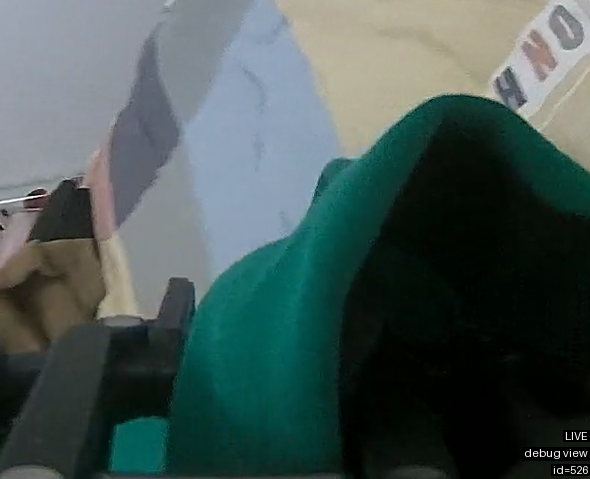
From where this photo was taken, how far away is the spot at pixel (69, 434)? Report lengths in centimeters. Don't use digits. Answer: seven centimetres
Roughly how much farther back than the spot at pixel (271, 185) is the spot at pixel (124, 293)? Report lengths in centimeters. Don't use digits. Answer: twenty-one centimetres
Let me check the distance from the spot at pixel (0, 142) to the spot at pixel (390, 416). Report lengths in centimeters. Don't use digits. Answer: two hundred three centimetres
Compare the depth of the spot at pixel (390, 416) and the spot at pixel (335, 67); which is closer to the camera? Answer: the spot at pixel (390, 416)
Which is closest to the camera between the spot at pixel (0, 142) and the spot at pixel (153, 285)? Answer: the spot at pixel (153, 285)
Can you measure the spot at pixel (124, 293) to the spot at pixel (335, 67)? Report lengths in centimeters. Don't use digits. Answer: thirty-five centimetres
